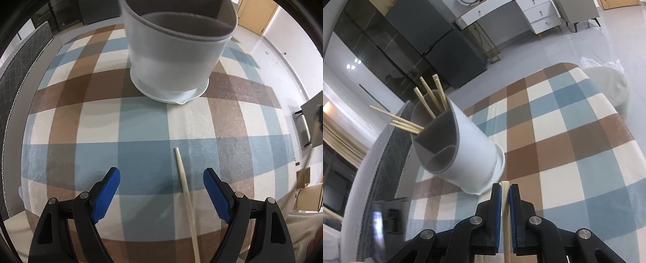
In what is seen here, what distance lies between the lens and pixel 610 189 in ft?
0.495

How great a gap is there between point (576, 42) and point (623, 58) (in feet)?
1.814

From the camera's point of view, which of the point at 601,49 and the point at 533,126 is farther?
the point at 601,49

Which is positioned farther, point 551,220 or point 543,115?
point 543,115

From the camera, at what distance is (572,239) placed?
58 mm

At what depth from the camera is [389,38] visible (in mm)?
1504

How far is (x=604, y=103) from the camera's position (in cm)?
23.2

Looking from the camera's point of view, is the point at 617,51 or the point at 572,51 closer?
the point at 617,51

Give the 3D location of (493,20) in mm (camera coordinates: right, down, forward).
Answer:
(60, -1503, 1783)

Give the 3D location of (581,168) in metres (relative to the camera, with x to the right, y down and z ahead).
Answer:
(0.142, 0.053, 0.199)

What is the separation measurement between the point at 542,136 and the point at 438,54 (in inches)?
68.62

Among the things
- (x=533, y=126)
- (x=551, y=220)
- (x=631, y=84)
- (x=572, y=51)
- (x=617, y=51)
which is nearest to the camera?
(x=551, y=220)

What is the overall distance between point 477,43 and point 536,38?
74.9 centimetres

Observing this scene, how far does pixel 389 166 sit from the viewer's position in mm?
822

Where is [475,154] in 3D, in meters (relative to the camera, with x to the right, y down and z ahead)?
(-0.014, 0.035, 0.242)

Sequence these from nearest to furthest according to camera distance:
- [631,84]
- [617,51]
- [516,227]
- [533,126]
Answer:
[516,227] → [533,126] → [631,84] → [617,51]

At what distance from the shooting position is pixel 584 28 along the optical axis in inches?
46.58

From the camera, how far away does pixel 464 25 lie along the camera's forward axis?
4.755 feet

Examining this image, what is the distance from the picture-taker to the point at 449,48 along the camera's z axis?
62.35 inches

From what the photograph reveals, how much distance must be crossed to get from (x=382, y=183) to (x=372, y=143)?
8.128 feet

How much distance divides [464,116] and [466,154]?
0.205ft

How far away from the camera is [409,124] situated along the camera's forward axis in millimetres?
274

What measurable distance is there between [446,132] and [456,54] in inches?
65.11
